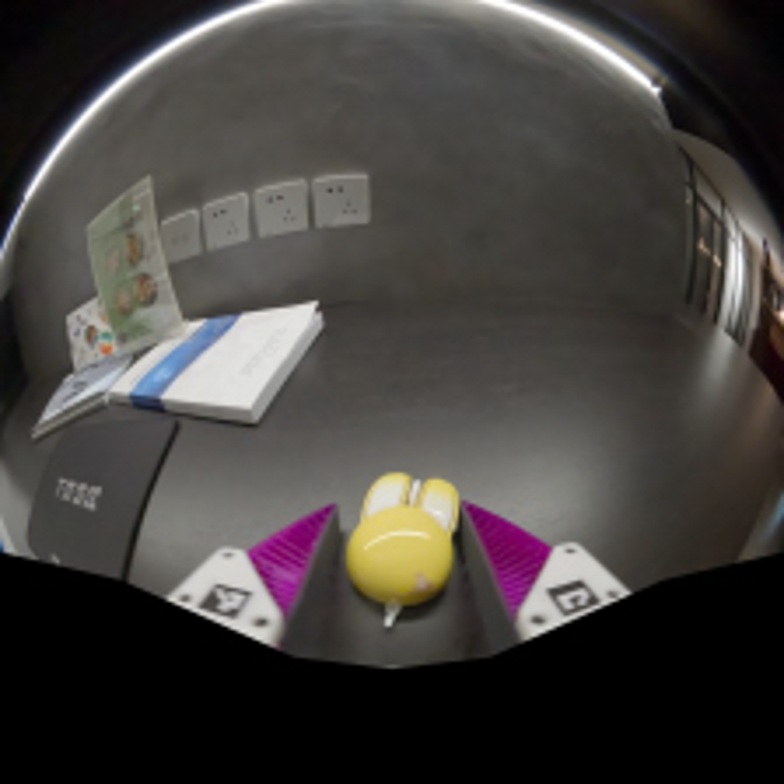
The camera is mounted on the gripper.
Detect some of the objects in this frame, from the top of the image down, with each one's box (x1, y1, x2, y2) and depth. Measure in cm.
1. white wall socket: [312, 175, 371, 228], 42.1 cm
2. white wall socket: [256, 178, 308, 238], 41.4 cm
3. white wall socket: [203, 192, 248, 252], 40.7 cm
4. white wall socket: [161, 210, 203, 262], 39.9 cm
5. white book: [108, 301, 322, 424], 32.3 cm

